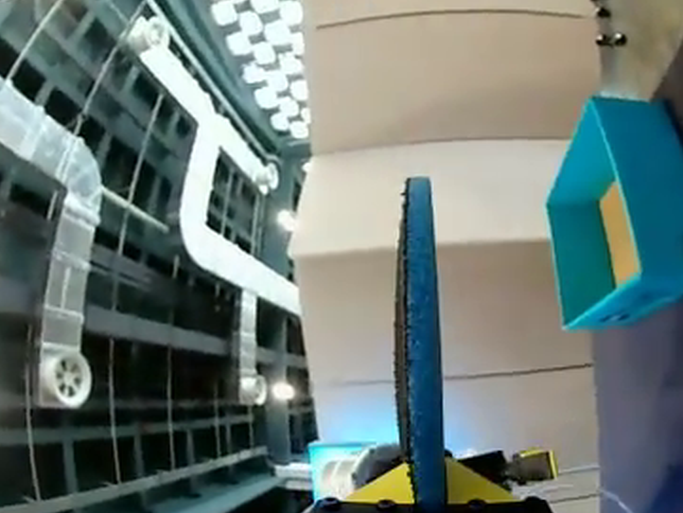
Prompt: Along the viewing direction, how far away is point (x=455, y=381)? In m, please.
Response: 1.911 m

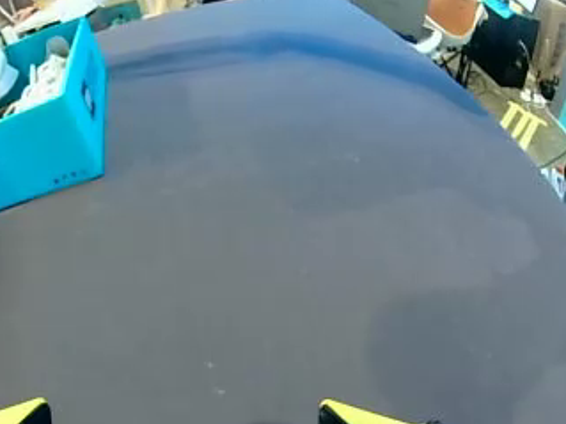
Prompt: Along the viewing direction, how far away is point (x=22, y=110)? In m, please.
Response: 0.353 m

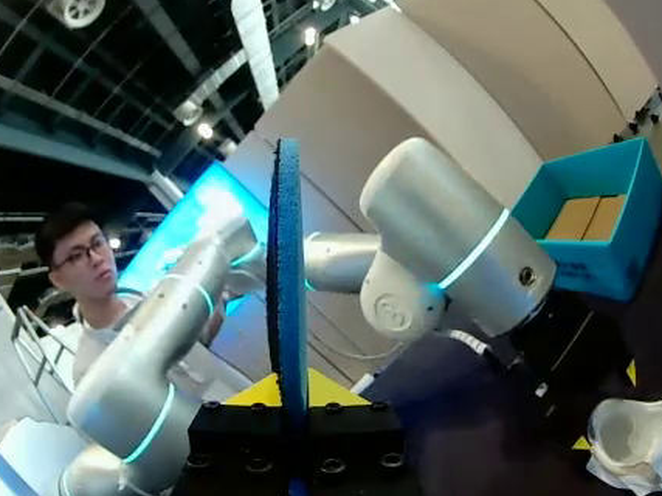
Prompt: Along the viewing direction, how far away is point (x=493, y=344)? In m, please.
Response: 0.280 m

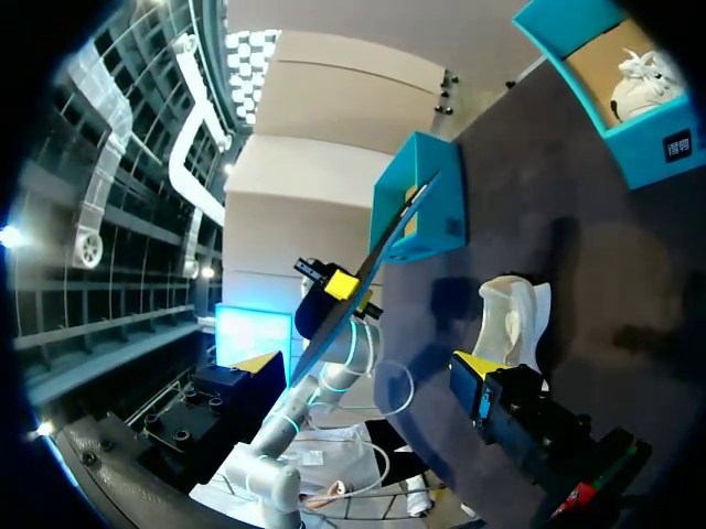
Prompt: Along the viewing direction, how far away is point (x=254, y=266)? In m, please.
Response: 1.854 m

